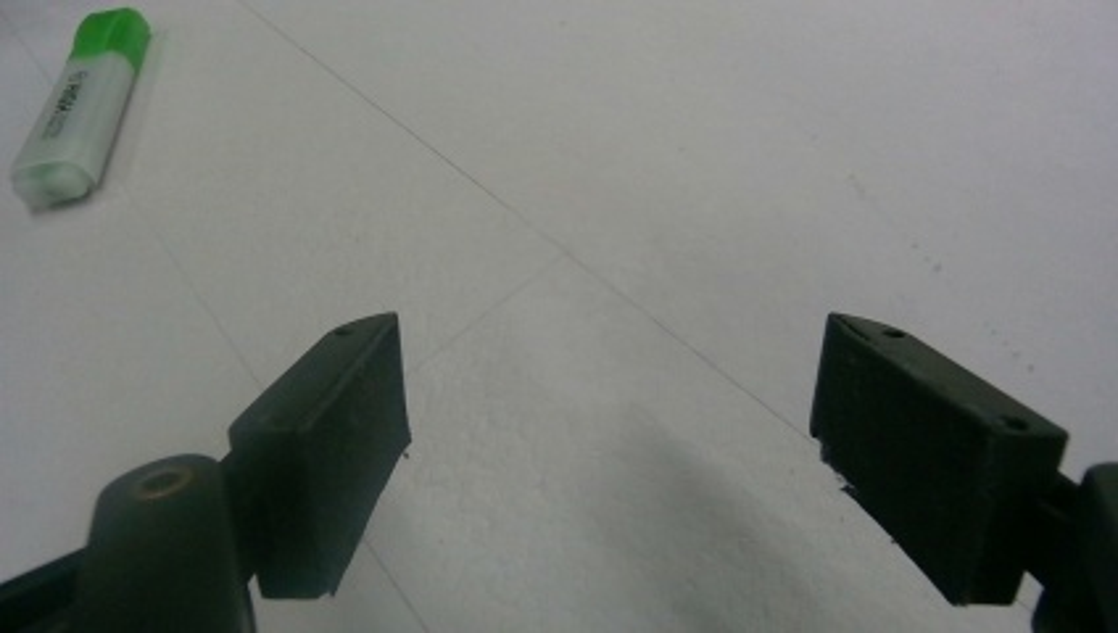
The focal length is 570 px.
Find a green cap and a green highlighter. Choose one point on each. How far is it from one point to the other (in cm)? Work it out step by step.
Green cap: pixel (114, 30), depth ~ 24.9 cm
Green highlighter: pixel (64, 154), depth ~ 20.0 cm
Gap in the image plane ~ 7.2 cm
Depth gap = 24.9 - 20.0 = 4.9 cm
Straight-line distance = sqrt(gap in the image plane**2 + depth gap**2) = sqrt(7.2**2 + 4.9**2) = 8.7 cm
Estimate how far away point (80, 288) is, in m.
0.182
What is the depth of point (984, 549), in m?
0.067
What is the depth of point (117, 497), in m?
0.060
